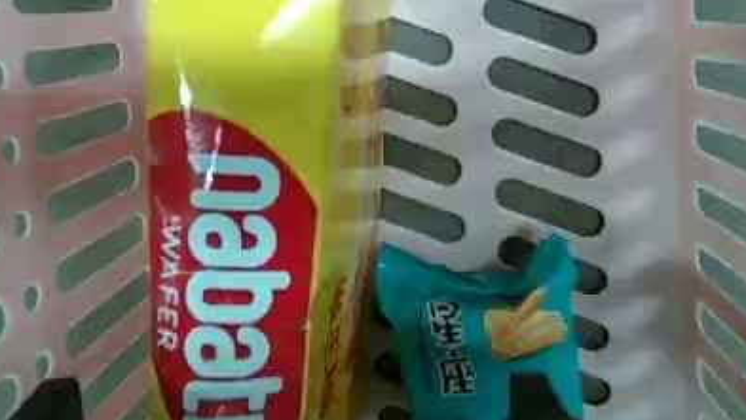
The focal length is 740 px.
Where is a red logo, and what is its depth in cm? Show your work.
Pixel: (232, 213)
Endpoints: (153, 320), (303, 318)
Size in pixels = √((303 − 153)² + (320 − 318)²) = 150 px
Actual size ≈ 2.9 cm
Distance = focal length × actual size / size in pixels = 740 × 2.9 / 150 = 14.3 cm
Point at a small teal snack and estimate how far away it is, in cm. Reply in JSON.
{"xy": [481, 327], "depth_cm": 19.0}
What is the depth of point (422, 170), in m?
0.223
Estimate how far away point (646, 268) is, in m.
0.220
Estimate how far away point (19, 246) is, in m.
0.161
